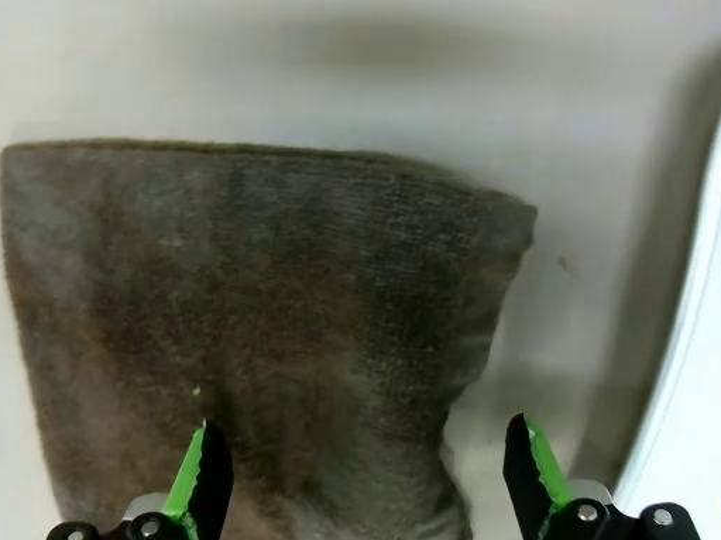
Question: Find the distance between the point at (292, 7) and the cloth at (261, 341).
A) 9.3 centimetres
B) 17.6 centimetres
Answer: A

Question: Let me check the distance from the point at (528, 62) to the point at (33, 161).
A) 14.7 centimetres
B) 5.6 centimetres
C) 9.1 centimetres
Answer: A

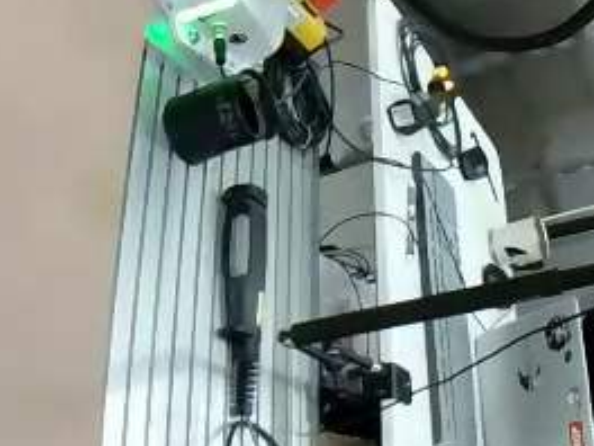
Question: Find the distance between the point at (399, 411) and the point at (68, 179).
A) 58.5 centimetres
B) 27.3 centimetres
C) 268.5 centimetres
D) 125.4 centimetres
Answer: A

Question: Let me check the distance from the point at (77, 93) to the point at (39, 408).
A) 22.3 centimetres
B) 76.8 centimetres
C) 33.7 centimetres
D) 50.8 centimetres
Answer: A

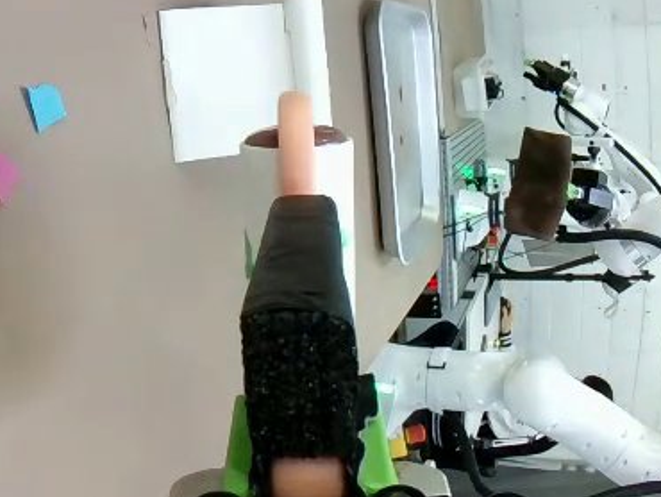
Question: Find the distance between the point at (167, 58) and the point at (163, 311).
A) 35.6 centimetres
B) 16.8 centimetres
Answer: B

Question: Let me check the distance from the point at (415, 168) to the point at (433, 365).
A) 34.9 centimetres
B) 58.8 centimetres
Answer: A

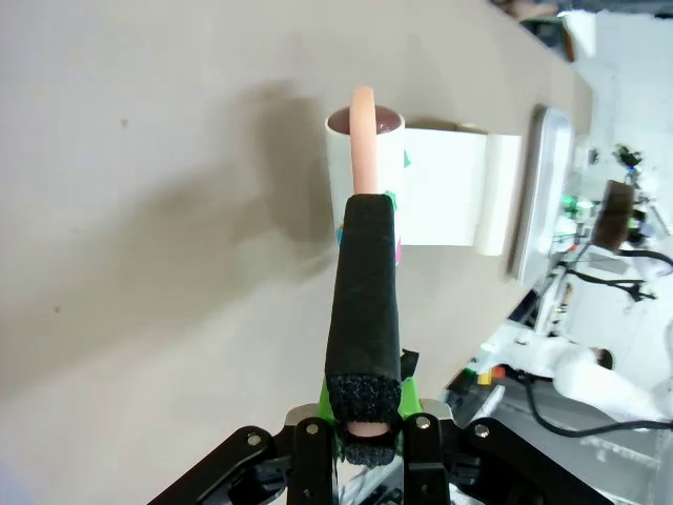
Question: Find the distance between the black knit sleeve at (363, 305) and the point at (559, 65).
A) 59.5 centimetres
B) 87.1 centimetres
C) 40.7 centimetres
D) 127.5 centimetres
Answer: B

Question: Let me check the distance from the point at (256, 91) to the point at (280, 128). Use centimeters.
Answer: 3.0 centimetres

